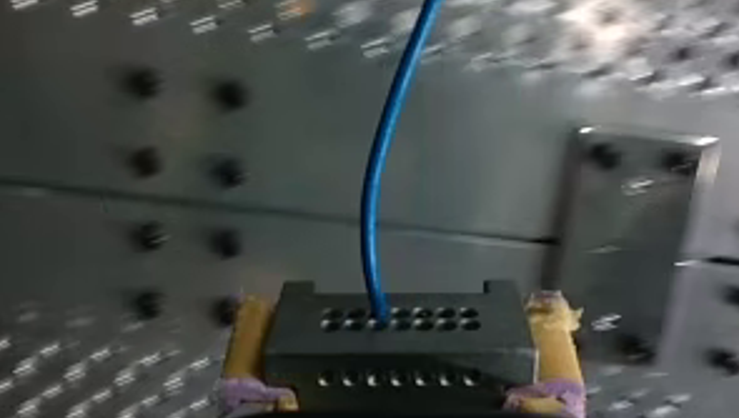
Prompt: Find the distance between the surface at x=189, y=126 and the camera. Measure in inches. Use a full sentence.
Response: The estimated depth of the surface at x=189, y=126 from the camera is 11.0 in.

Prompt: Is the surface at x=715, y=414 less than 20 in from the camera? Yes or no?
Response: Yes

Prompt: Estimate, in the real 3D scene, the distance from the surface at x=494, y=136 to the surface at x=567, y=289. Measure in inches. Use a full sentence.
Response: The distance from the surface at x=494, y=136 to the surface at x=567, y=289 is 2.8 in.

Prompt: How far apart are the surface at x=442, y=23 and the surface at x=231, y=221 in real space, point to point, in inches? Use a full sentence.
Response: The surface at x=442, y=23 and the surface at x=231, y=221 are 4.3 in apart.

